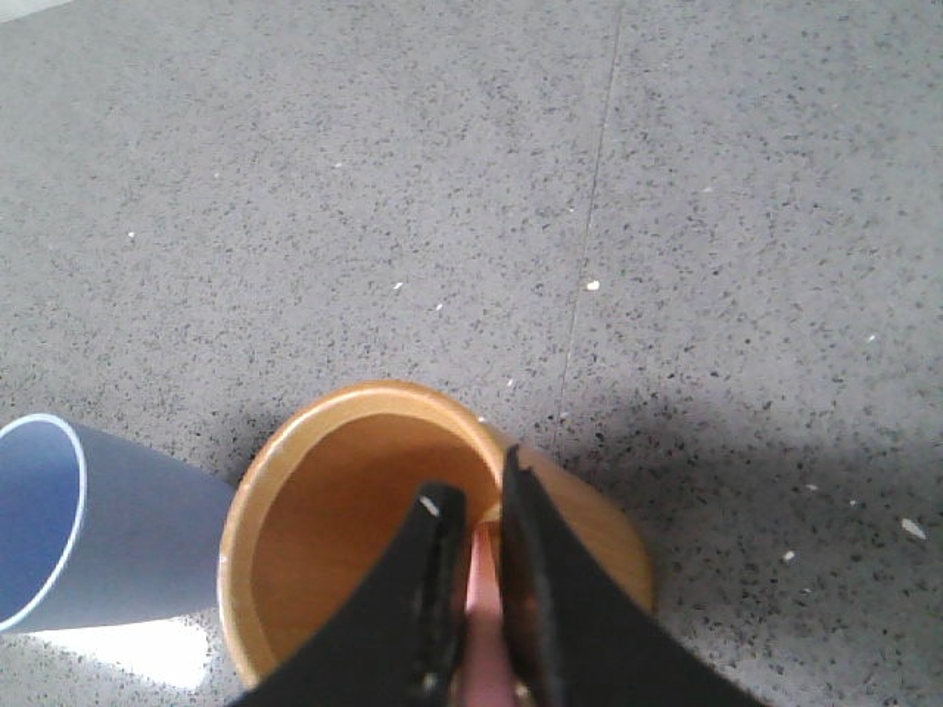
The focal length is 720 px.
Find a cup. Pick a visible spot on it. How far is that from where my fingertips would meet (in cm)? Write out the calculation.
Where the fingertips would meet: at (485, 535), depth ≈ 11.7 cm
Cup: at (109, 523), depth ≈ 25.6 cm
Forward = object depth - fingertip depth = 25.6 - 11.7 = 13.9 cm
Right of the fingertips ≈ -12.8 cm
Down from the fingertips ≈ 3.3 cm
Total distance = √(forward² + right² + down²) = √(13.9² + (-12.8)² + 3.3²) = 19.2 cm
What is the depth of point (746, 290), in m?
0.287
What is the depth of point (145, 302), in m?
0.448
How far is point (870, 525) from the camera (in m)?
0.240
